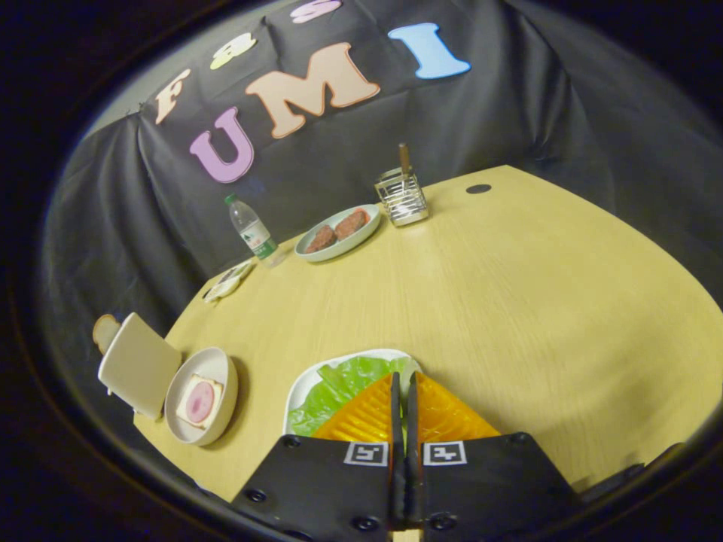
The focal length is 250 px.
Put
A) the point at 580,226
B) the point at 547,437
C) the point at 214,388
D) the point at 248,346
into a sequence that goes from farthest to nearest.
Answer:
the point at 248,346 > the point at 214,388 > the point at 580,226 > the point at 547,437

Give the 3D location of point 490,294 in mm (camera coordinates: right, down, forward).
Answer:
(138, 29, 240)

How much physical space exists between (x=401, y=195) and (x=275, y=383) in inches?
16.78

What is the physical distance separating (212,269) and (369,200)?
0.868m

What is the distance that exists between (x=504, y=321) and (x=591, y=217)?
0.272 metres

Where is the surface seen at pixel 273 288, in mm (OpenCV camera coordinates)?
(-195, 42, 519)

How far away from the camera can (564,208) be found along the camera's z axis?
30.0 centimetres

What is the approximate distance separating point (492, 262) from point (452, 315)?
10.5 cm

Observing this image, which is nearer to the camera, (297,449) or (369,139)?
(297,449)

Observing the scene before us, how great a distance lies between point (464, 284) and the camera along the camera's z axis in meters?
0.274

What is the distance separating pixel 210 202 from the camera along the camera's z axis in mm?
910

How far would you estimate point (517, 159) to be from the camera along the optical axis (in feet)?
1.933

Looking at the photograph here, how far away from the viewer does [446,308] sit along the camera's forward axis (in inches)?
10.11

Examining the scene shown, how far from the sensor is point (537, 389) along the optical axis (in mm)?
130

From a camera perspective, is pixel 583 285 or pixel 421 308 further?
pixel 421 308

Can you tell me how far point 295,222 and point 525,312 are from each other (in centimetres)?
88.8

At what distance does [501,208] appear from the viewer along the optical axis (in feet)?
1.271

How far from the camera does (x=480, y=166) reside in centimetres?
63.8

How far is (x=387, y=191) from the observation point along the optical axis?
467 mm

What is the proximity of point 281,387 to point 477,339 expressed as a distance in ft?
0.782

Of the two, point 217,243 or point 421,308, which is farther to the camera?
point 217,243

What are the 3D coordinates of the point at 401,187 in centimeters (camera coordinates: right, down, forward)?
(7.1, -18.7, 45.4)

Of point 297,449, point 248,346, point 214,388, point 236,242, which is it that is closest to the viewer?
point 297,449
